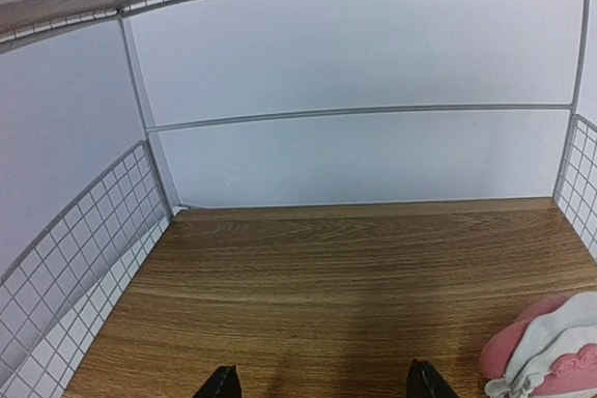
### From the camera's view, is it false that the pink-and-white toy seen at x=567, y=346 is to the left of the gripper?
Yes.

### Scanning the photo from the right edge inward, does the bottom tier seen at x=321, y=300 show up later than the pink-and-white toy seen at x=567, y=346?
Yes.

